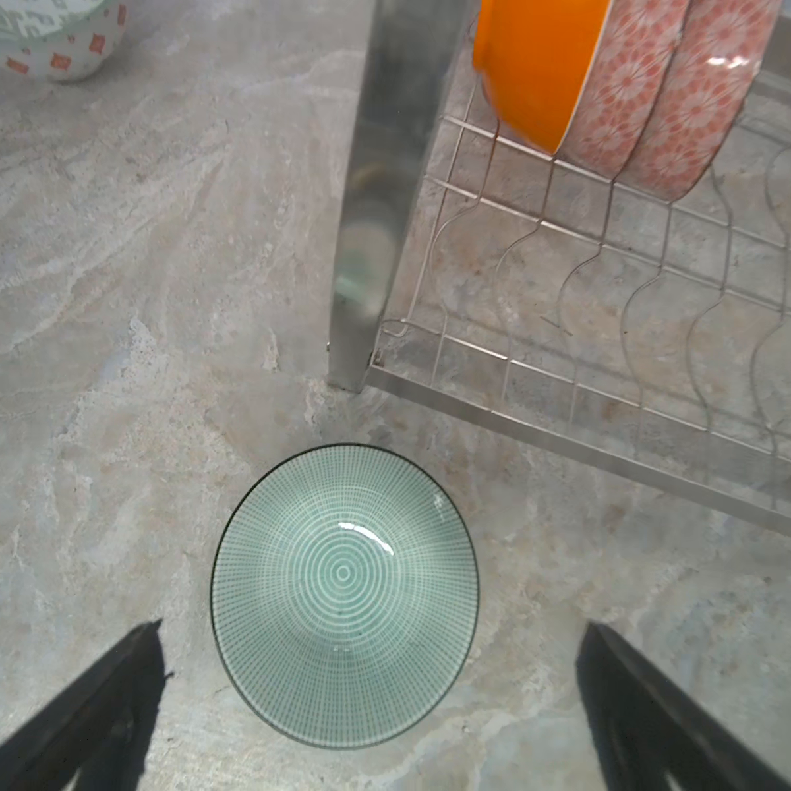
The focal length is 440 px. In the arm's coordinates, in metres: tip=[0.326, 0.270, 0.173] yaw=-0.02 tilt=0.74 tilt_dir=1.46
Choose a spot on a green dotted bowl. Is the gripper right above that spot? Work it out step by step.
Green dotted bowl: at (343, 588)
Where the gripper would land: (342, 574)
Gap right in the image ≈ 0.000 m
Gap up in the image ≈ -0.006 m
Image right, in the arm's axes = (cos(yaw), sin(yaw)) = (cos(-0.02), sin(-0.02)) = (1.000, -0.020)
Image up, in the arm's axes = (-sin(yaw), cos(yaw)) = (0.020, 1.000)
Move = gap right × image right + gap up × image up = 0.000 × (1.000, -0.020) + (-0.006) × (0.020, 1.000) = (0.000, -0.006) m
Goal = tip + move = (0.326, 0.270) + (0.000, -0.006) = (0.326, 0.264) m
Distance to move = √(0.000² + (-0.006)²) = 0.006 m
Lined up (within 0.02 m)? 0.006 < 0.02, so yes
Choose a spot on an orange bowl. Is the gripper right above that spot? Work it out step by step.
Orange bowl: at (536, 39)
Where the gripper would land: (342, 574)
Gap right in the image ≈ 0.082 m
Gap up in the image ≈ 0.227 m
Image right, in the arm's axes = (cos(yaw), sin(yaw)) = (cos(-0.02), sin(-0.02)) = (1.000, -0.020)
Image up, in the arm's axes = (-sin(yaw), cos(yaw)) = (0.020, 1.000)
Move = gap right × image right + gap up × image up = 0.082 × (1.000, -0.020) + 0.227 × (0.020, 1.000) = (0.087, 0.225) m
Goal = tip + move = (0.326, 0.270) + (0.087, 0.225) = (0.413, 0.495) m
Distance to move = √(0.087² + 0.225²) = 0.241 m
Lined up (within 0.02 m)? 0.241 ≥ 0.02, so no
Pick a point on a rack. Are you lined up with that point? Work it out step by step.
Rack: at (743, 344)
Where the gripper would land: (342, 574)
Gap right in the image ≈ 0.269 m
Gap up in the image ≈ 0.134 m
Image right, in the arm's axes = (cos(yaw), sin(yaw)) = (cos(-0.02), sin(-0.02)) = (1.000, -0.020)
Image up, in the arm's axes = (-sin(yaw), cos(yaw)) = (0.020, 1.000)
Move = gap right × image right + gap up × image up = 0.269 × (1.000, -0.020) + 0.134 × (0.020, 1.000) = (0.272, 0.129) m
Goal = tip + move = (0.326, 0.270) + (0.272, 0.129) = (0.598, 0.399) m
Distance to move = √(0.272² + 0.129²) = 0.301 m
Lined up (within 0.02 m)? 0.301 ≥ 0.02, so no
